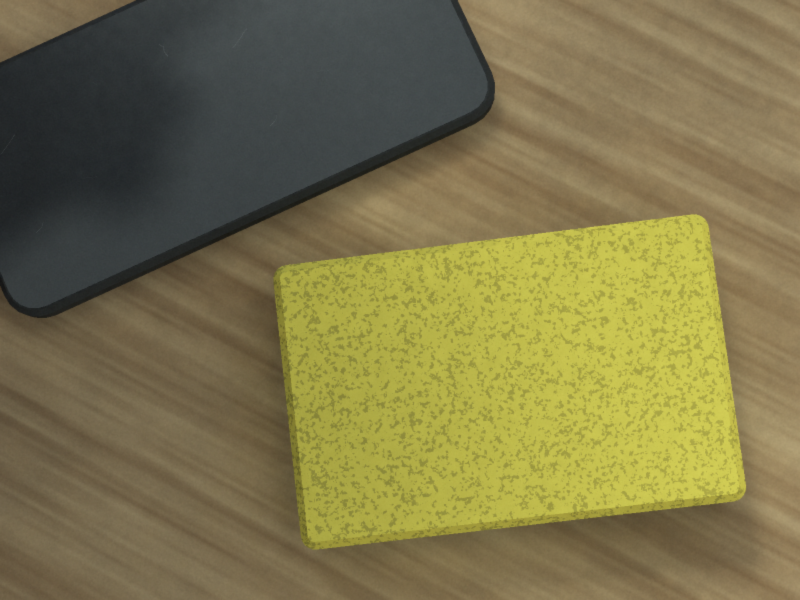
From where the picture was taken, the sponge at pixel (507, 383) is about 33.5 cm away.
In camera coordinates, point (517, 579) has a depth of 35.5 cm.
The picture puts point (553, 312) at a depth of 33.6 cm.
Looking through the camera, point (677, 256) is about 33.6 cm away.
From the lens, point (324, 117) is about 36.2 cm away.
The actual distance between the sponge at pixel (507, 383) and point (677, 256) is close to 5.3 cm.
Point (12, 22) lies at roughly 37.9 cm from the camera.
